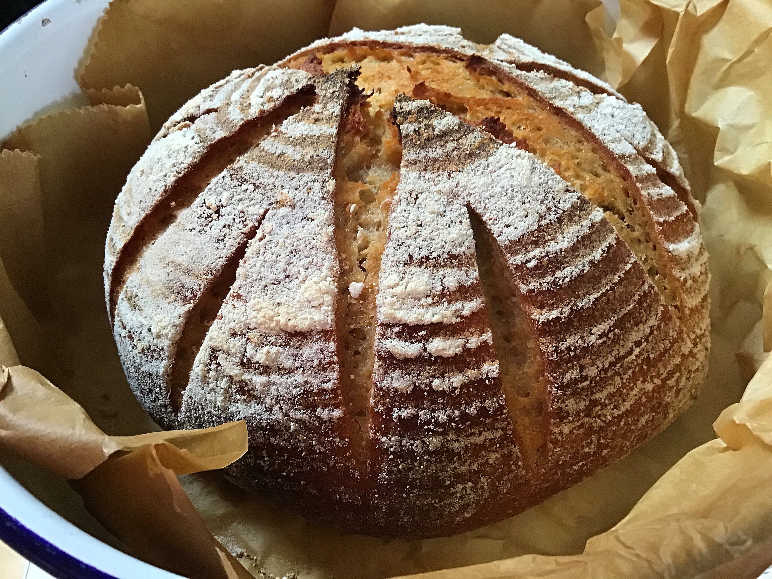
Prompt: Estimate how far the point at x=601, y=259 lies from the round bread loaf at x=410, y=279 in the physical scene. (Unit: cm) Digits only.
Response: 7.1

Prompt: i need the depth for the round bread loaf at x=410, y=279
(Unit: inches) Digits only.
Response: 14.4

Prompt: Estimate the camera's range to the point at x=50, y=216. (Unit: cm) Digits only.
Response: 46.5

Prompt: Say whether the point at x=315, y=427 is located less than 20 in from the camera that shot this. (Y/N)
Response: Y

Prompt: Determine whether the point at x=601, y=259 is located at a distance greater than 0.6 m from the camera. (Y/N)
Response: N

